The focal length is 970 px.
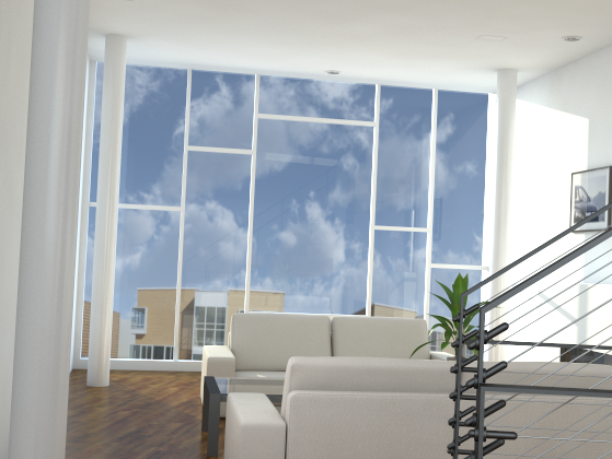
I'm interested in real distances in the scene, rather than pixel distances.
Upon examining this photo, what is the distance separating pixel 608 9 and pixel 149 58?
3.54 metres

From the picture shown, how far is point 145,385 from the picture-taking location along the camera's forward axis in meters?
6.78

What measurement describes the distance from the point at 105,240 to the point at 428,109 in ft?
9.92

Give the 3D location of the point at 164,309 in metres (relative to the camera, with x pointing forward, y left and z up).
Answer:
(7.74, 1.12, -0.64)

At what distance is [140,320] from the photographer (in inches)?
304

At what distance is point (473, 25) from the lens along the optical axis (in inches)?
234

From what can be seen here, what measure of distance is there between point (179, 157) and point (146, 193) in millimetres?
388

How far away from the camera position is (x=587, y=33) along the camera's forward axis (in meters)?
5.97

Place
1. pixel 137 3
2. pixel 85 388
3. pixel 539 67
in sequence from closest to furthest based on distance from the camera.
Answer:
pixel 137 3, pixel 85 388, pixel 539 67

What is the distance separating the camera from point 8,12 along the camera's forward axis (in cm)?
348

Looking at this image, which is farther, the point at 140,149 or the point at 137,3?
the point at 140,149

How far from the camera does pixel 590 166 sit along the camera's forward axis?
647 cm

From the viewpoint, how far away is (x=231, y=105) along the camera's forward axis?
7.87m

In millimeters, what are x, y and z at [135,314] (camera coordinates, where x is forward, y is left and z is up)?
(7704, 1342, -668)

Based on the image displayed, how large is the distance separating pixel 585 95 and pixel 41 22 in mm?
4769

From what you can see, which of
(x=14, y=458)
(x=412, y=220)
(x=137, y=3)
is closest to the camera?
(x=14, y=458)

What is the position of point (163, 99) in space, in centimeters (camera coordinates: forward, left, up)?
(778, 113, 103)

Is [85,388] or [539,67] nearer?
[85,388]

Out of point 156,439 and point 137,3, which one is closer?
point 156,439

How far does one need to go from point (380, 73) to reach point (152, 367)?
9.57ft

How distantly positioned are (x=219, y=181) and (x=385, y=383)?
455 cm

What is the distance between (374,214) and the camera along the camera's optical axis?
801cm

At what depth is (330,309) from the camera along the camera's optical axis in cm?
796
